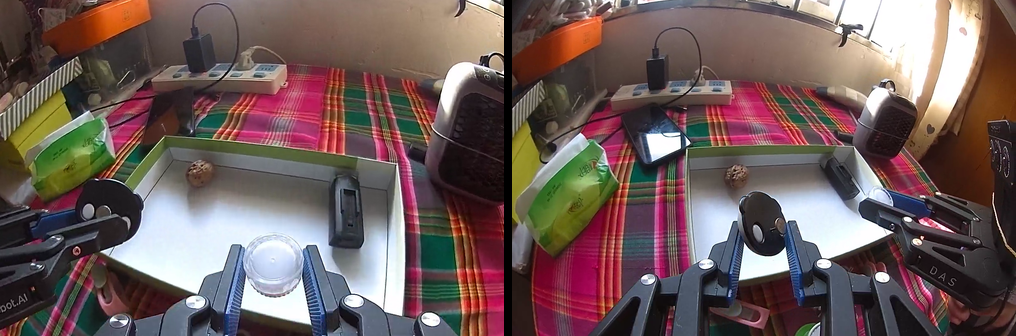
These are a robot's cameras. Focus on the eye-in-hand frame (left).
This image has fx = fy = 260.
Input: the black block at [346, 217] how wide
Report lengths in inches. Round it.
Output: 1 inch
